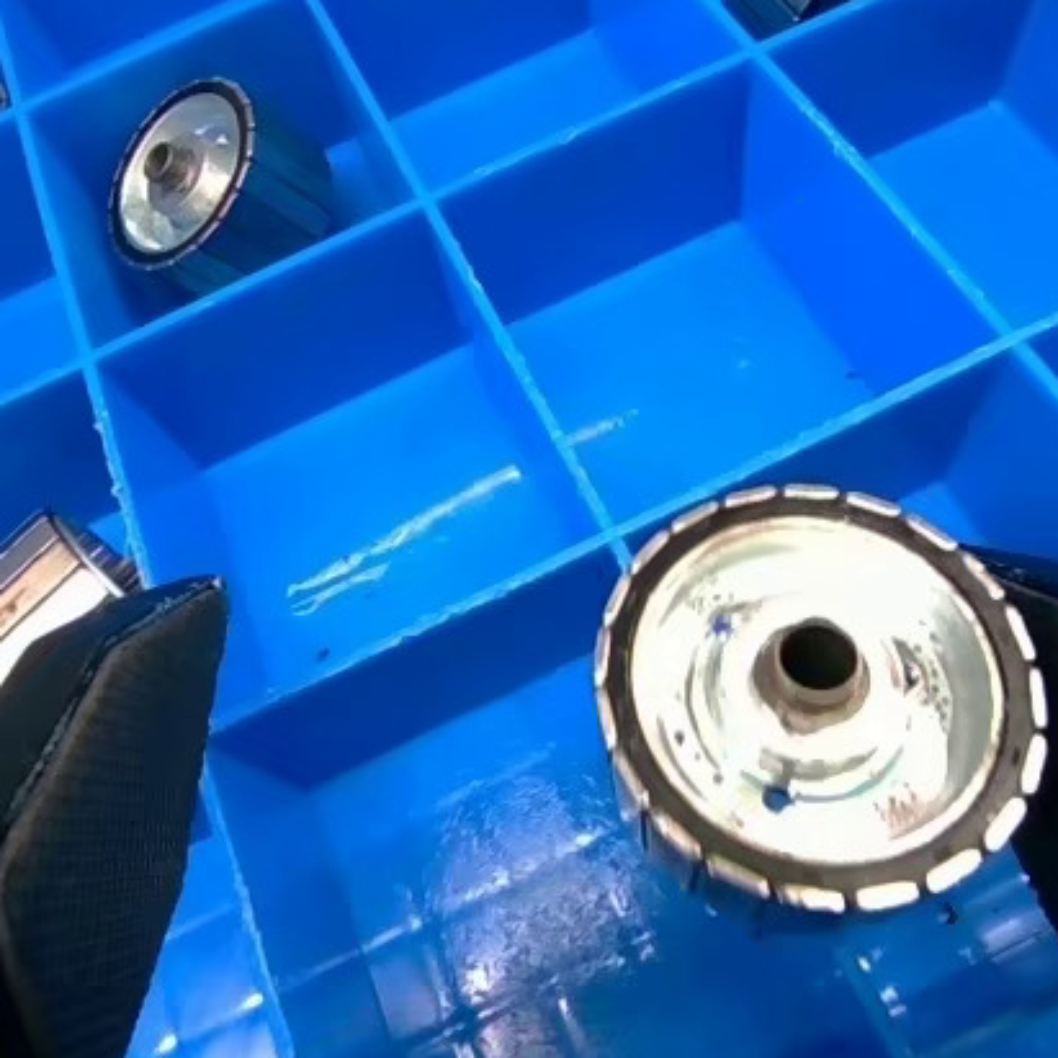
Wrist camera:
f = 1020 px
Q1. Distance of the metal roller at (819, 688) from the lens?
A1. 8.6cm

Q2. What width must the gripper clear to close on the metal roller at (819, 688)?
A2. 3.4cm

